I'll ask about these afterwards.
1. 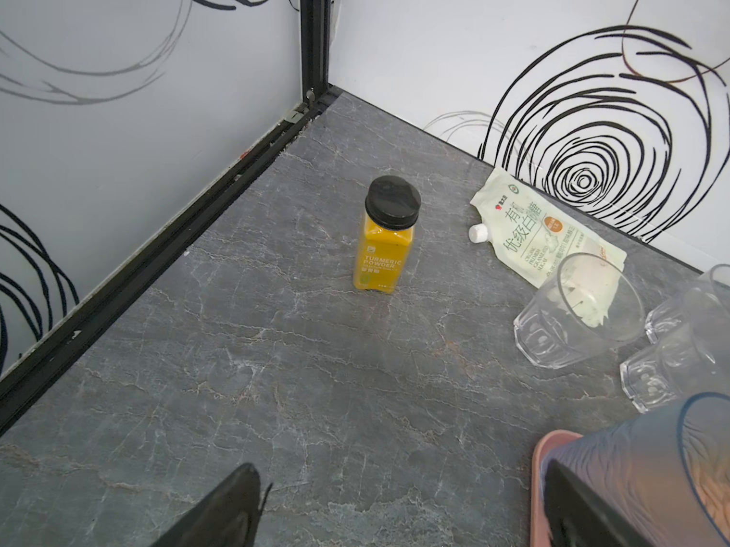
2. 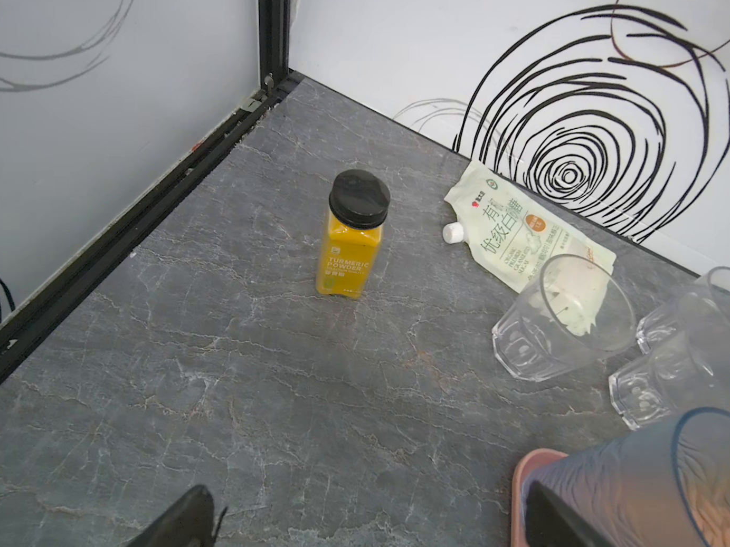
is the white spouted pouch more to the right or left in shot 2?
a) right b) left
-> a) right
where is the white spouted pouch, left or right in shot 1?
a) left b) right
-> b) right
